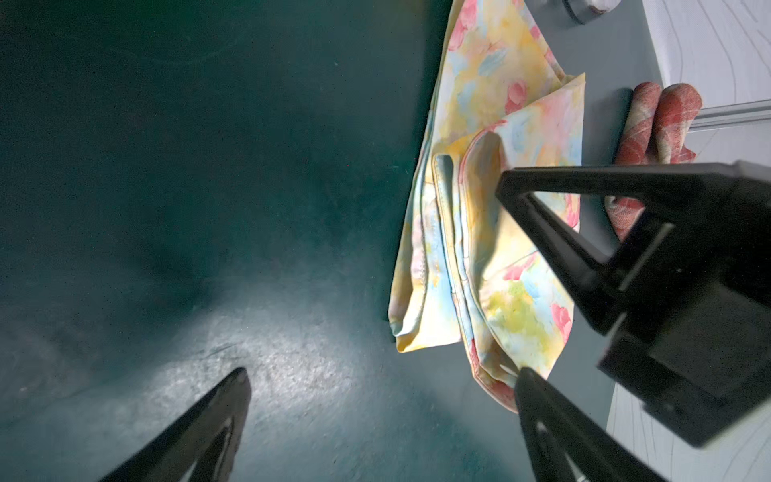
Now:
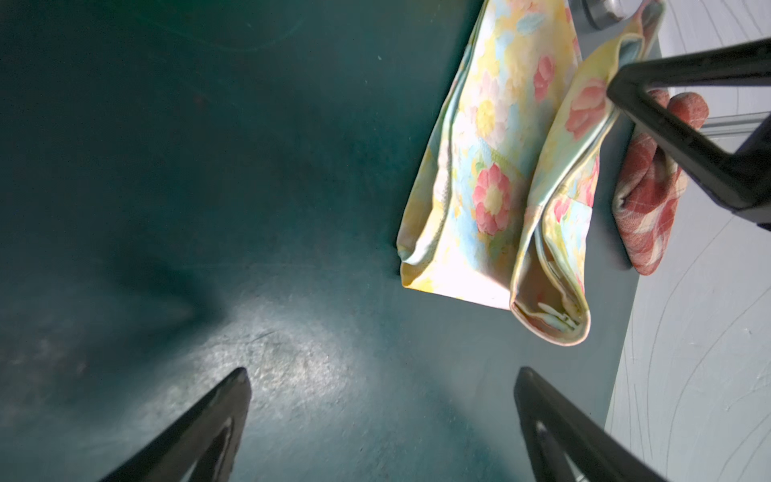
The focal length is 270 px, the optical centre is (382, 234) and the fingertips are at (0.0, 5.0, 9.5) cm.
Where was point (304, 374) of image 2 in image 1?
[268, 388]
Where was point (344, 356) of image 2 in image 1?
[311, 367]
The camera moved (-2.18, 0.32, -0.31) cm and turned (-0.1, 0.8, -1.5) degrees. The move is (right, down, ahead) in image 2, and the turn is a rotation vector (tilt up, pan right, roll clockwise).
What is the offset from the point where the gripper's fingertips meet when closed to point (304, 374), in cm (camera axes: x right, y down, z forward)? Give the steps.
Same point in image 1: (268, 388)
Lens distortion: small
Corrected for the turn = (268, 388) rotated by (0.1, -0.8, 1.5) degrees = (260, 385)
Parallax in x = 260 - 304 = -44 px
Pixels from centre = 260 - 382 = -122 px
Depth = (focal length * move right - pixels from centre * move ahead) / parallax = (270 * (-2.18) - (-122) * (-0.31)) / (-44) = (-588.6 - 37.82) / (-44) = -626.42 / (-44) = 14.2 cm
Right of the camera: about -4.1 cm
Down from the camera: about 6.9 cm
From the fingertips = (right, down, depth) - fingertips = (-4.1, 6.9, 14.2) - (0.0, 5.0, 9.5) = (-4.1, 1.9, 4.7) cm
Between the fingers? no
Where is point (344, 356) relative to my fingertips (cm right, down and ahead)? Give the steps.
Same point in image 1: (311, 367)
Lens distortion: small
Corrected for the turn = (311, 367) rotated by (0.1, -0.8, 1.5) degrees = (304, 365)
Parallax in x = 304 - 344 = -40 px
Pixels from centre = 304 - 382 = -78 px
Depth = (focal length * move right - pixels from centre * move ahead) / parallax = (270 * (-2.18) - (-78) * (-0.31)) / (-40) = (-588.6 - 24.18) / (-40) = -612.78 / (-40) = 15.3 cm
Right of the camera: about -2.2 cm
Down from the camera: about 6.5 cm
From the fingertips = (right, down, depth) - fingertips = (-2.2, 6.5, 15.3) - (0.0, 5.0, 9.5) = (-2.2, 1.5, 5.8) cm
Between the fingers? no
